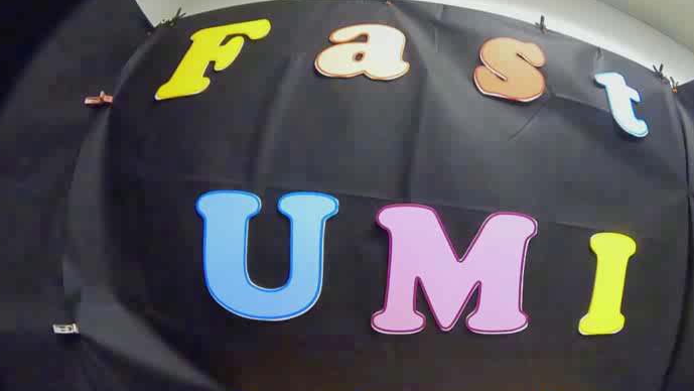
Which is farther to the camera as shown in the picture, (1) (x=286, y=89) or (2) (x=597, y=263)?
(1) (x=286, y=89)

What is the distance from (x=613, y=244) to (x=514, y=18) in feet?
2.78

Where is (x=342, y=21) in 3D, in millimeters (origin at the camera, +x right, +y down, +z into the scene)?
(-68, -602, 870)

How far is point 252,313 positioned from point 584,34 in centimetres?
145.5

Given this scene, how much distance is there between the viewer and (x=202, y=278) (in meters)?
0.76

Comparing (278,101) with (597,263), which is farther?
(278,101)

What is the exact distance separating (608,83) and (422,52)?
570 millimetres

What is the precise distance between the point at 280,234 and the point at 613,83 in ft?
3.46

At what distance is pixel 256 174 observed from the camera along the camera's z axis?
0.78 metres

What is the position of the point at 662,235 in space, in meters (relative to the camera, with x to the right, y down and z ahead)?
(0.826, 0.081, 0.564)

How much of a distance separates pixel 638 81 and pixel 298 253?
1164 millimetres

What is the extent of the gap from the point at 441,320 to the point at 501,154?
45.6cm

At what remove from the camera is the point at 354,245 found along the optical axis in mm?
702

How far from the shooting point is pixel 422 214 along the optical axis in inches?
26.88

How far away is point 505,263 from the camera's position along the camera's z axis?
2.058 feet

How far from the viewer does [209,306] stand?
2.457 feet

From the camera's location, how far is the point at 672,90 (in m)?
0.65

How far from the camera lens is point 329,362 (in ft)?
2.22

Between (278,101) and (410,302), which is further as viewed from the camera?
(278,101)

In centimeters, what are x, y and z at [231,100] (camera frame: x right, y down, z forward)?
(-35.1, -31.3, 85.9)

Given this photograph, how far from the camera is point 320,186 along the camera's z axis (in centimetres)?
74.3
